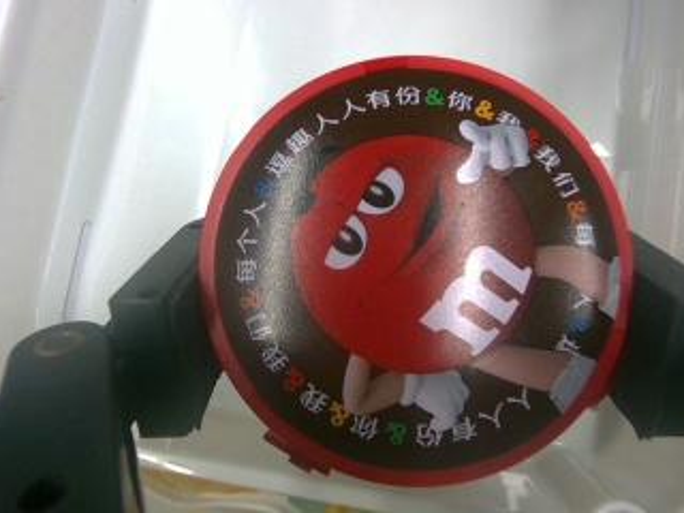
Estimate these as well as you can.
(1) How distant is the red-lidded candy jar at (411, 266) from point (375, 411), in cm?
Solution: approximately 2.1 centimeters
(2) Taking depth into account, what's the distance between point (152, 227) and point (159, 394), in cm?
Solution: approximately 9.1 centimeters
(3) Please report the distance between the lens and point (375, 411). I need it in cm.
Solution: approximately 6.6 centimeters
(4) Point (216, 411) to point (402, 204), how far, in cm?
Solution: approximately 10.6 centimeters
